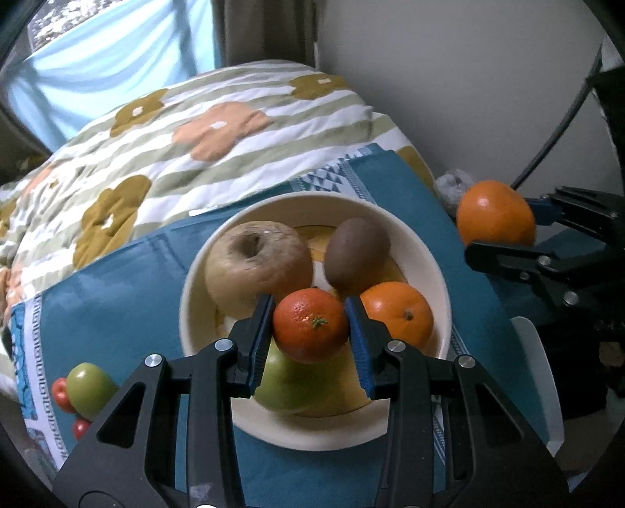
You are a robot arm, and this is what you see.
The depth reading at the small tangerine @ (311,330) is 9.1 centimeters.
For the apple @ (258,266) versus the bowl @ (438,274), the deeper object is the bowl.
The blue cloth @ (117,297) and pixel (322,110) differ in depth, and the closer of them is the blue cloth @ (117,297).
